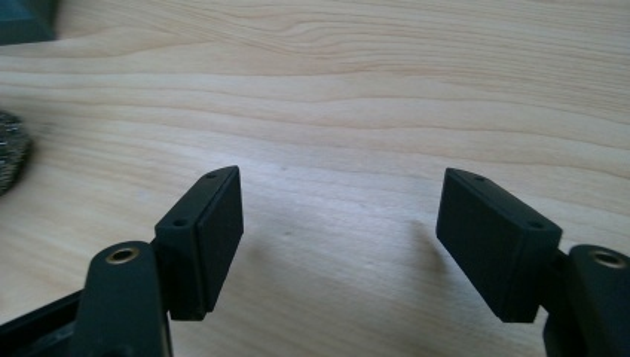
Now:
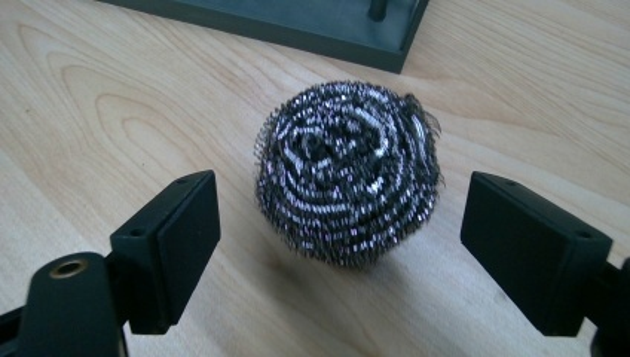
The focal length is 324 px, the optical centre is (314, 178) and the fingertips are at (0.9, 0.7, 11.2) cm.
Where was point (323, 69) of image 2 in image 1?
out of view
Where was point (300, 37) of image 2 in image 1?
out of view
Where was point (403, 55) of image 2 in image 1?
[43, 20]
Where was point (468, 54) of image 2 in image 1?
[131, 3]
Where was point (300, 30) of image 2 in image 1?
out of view
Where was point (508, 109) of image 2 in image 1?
[165, 35]
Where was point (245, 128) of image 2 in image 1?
out of view
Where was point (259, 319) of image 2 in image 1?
out of view
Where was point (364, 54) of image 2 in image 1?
[8, 33]
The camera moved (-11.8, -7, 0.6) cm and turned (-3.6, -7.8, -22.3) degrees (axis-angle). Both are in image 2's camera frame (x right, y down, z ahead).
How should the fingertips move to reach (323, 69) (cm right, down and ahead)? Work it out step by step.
Match in image 1: out of view, so can't triangulate
Depth ≈ 17.1 cm
Right of the camera = (x − centre x) × depth ÷ focal length = (323 − 314) × 17.1 ÷ 324 = 0.5 cm
Down from the camera = (y − centre y) × depth ÷ focal length = (69 − 178) × 17.1 ÷ 324 = -5.8 cm
Offset = (right, down, depth) − fingertips = (0.5, -5.8, 17.1) − (0.9, 0.7, 11.2) = (-0.4, -6.5, 5.9) cm
Is that point where the fingertips would close? no
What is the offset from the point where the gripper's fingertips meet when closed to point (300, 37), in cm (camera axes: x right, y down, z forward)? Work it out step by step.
Match in image 1: out of view, so can't triangulate
Depth ≈ 16.9 cm
Right of the camera = (x − centre x) × depth ÷ focal length = (300 − 314) × 16.9 ÷ 324 = -0.7 cm
Down from the camera = (y − centre y) × depth ÷ focal length = (37 − 178) × 16.9 ÷ 324 = -7.4 cm
Offset = (right, down, depth) − fingertips = (-0.7, -7.4, 16.9) − (0.9, 0.7, 11.2) = (-1.6, -8.1, 5.7) cm
Is that point where the fingertips would close? no
